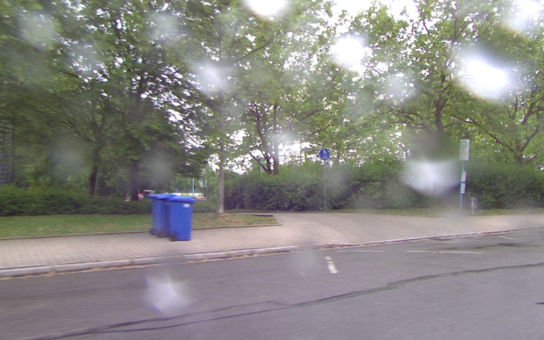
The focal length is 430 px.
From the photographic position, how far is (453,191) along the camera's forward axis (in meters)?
23.3

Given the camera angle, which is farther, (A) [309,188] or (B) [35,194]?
(A) [309,188]

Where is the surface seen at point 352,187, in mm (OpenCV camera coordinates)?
(3924, 844, 21556)

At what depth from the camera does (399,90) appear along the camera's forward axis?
2019 centimetres

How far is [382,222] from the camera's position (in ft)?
49.5

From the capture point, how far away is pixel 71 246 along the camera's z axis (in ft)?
29.5

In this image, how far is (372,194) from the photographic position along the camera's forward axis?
69.6 ft

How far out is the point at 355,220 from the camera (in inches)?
602

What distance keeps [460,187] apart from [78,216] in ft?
53.3

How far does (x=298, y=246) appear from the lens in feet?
34.5

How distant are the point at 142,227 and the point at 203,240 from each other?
2246 millimetres

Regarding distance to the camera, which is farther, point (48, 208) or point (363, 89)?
point (363, 89)

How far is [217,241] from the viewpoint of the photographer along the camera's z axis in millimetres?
10224

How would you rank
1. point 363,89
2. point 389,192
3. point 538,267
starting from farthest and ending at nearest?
1. point 389,192
2. point 363,89
3. point 538,267

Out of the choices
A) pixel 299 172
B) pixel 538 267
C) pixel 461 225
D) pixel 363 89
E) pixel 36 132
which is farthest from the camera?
pixel 299 172

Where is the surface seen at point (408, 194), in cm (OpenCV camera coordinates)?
(670, 117, 2174)

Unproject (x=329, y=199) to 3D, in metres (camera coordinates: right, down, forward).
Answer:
(2.73, 1.37, 21.03)

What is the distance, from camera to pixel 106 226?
456 inches

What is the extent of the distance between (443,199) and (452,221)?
7709 mm

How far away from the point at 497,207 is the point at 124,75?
738 inches

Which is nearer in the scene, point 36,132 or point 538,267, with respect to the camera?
point 538,267

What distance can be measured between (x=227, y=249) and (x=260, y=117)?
21.0 meters

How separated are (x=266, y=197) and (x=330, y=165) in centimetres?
490
